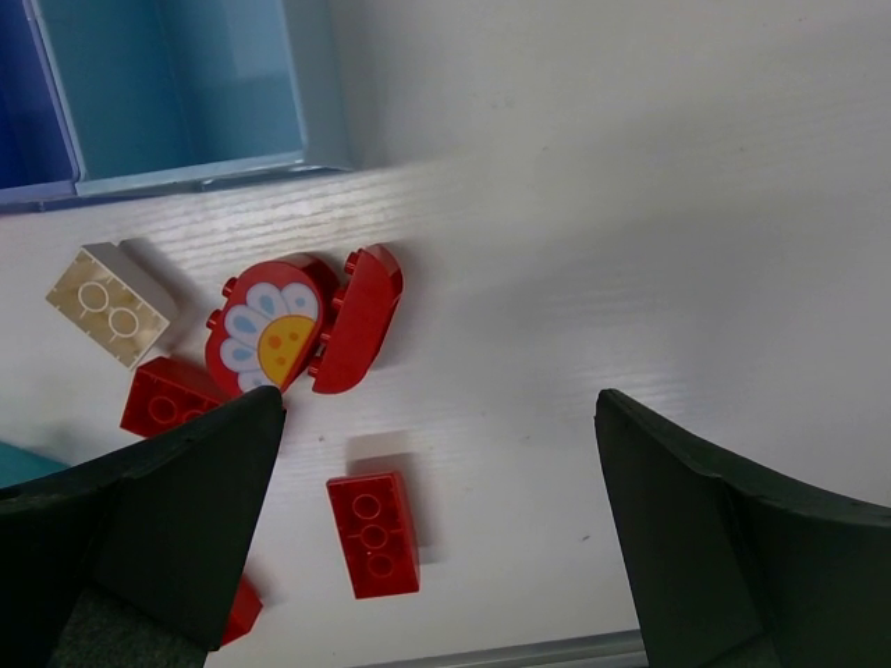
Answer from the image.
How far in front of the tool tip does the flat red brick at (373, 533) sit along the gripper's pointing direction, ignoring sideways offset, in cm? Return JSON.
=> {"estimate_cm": 1.0}
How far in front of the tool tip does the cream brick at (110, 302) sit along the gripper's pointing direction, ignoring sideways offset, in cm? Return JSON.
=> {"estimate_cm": 7.5}
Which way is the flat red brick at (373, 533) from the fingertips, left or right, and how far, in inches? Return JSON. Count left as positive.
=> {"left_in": 1.3}
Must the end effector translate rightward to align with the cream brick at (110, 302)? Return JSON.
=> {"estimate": false}
